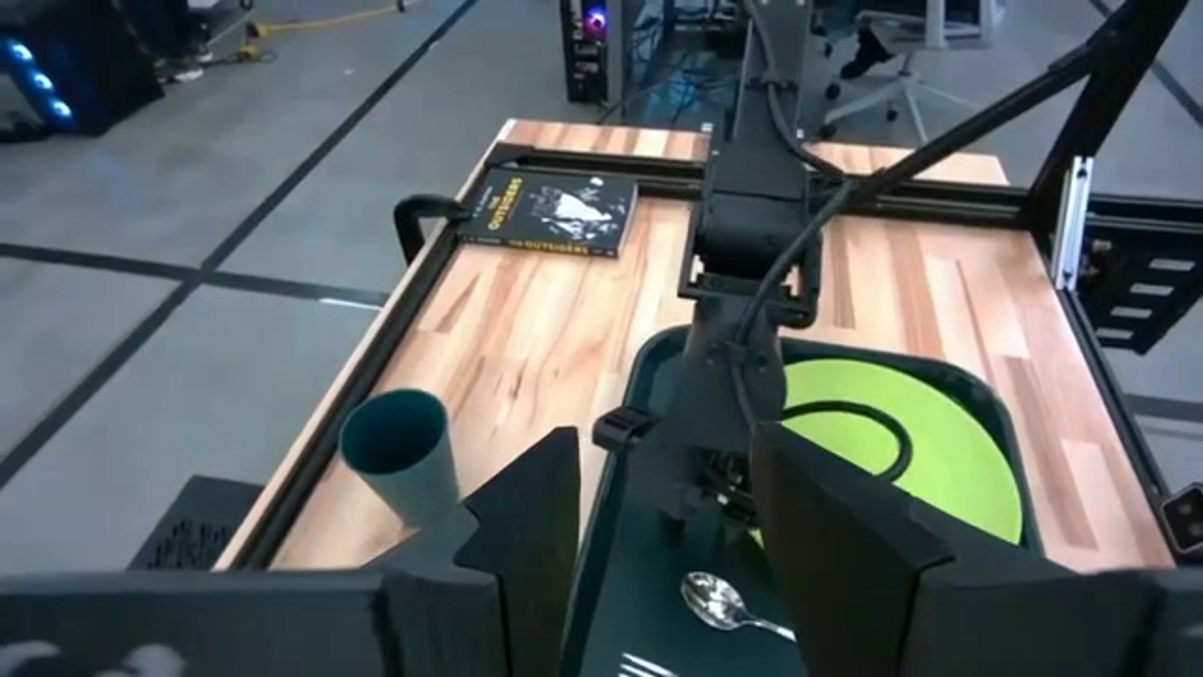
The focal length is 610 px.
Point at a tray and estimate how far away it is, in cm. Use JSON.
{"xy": [632, 629], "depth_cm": 45.6}
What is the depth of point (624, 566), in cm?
49.0
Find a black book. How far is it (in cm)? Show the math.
Position in the image: (549, 213)
Edges: (475, 204), (628, 219)
Size in pixels = √((628 - 475)² + (219 - 204)²) = 154 px
Real size ≈ 20.8 cm
Depth = focal length · real size / size in pixels = 610 · 20.8 / 154 = 82.4 cm
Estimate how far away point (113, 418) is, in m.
1.665
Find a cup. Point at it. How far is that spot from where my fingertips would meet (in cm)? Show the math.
Where the fingertips would meet: pixel (664, 451), depth ≈ 11.0 cm
Cup: pixel (395, 442), depth ≈ 50.7 cm
Ahead = object depth - fingertip depth = 50.7 - 11.0 = 39.7 cm
Right of the fingertips ≈ -18.7 cm
Down from the fingertips ≈ 6.3 cm
Distance = √(ahead² + right² + down²) = √(39.7² + (-18.7)² + 6.3²) = 44.3 cm
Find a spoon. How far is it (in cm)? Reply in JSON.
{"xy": [711, 598], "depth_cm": 46.9}
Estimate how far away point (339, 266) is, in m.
2.097
